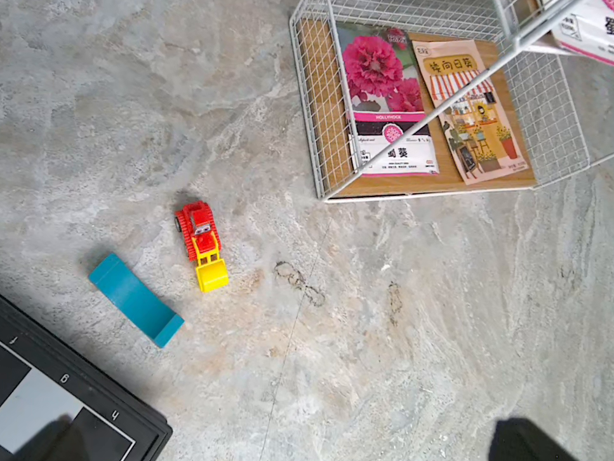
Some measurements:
1. Would a small move of the gripper to the camera's left take it farther from the red-yellow toy vehicle?
no
2. Suppose the red-yellow toy vehicle gets bumped leftward in the photo. Does that move it toward the centre?
no
3. Seen from the wrist camera, if the arm fetches the blue block seen at (112, 276) and brings it back to the gripper's starting point, is the trip back a move to the left?
no
